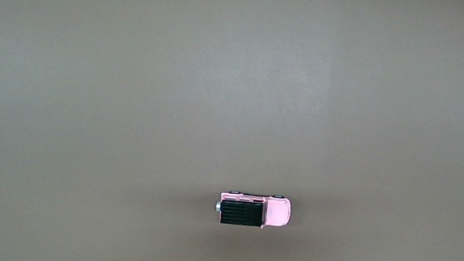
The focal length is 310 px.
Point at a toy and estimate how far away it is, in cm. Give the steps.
Position in the image: (239, 208)
Opposite edges: (216, 206), (290, 213)
Size in pixels = sqrt((290 - 216)^2 + (213 - 206)^2) = 74 px
Actual size: about 12.9 cm
Depth = focal length * actual size / size in pixels = 310 * 12.9 / 74 = 54.0 cm
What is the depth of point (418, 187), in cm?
57.2
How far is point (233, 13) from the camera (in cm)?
53.2
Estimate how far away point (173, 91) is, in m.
0.552
